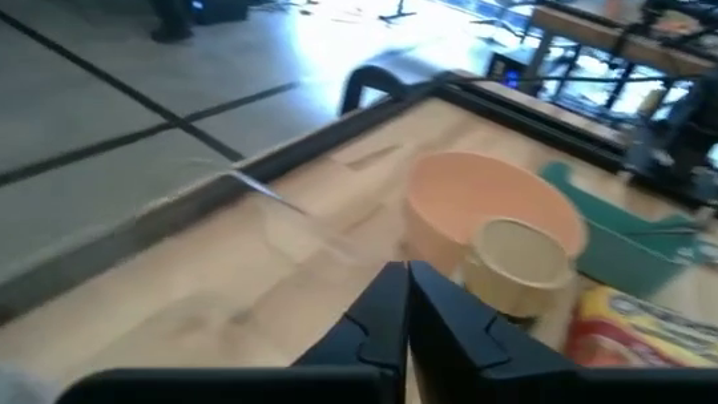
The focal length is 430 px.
Operator: Give me the range from the camera to the surface at column 20, row 211. In cm, please. Format: JSON
Robot: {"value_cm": 150.5}
Operator: Okay, the surface at column 685, row 114 versus the surface at column 539, row 104: which one's closer to the camera? Format: JSON
Robot: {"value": "surface at column 685, row 114"}
Operator: Say the depth of the surface at column 17, row 29. In cm, please. Format: JSON
Robot: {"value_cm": 266.1}
